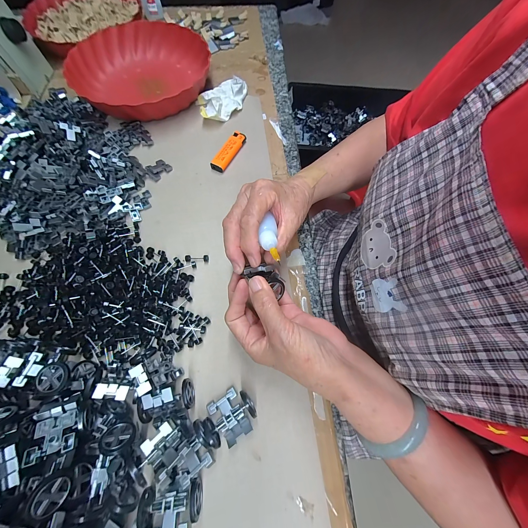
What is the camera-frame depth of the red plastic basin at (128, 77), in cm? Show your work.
Edge pixels: (63, 69), (209, 69)
Real span parallel to the image plane: about 27.1 cm
Span in pixels = 209 - 63 = 146 px
Focal length: about 230 px
Distance from the camera = focal length * real span / span in pixels = 230 * 27.1 / 146 = 42.7 cm
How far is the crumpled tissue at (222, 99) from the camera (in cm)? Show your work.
Edge pixels: (200, 114), (247, 89)
Real span parallel to the image plane: about 9.8 cm
Span in pixels = sqrt((247 - 200)^2 + (114 - 89)^2) = 53 px
Distance from the camera = focal length * real span / span in pixels = 230 * 9.8 / 53 = 42.5 cm
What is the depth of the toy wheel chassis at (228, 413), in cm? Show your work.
Edge pixels: (221, 397), (248, 434)
Real span parallel to the image plane: about 4.5 cm
Span in pixels = sqrt((248 - 221)^2 + (434 - 397)^2) = 46 px
Distance from the camera = focal length * real span / span in pixels = 230 * 4.5 / 46 = 22.5 cm
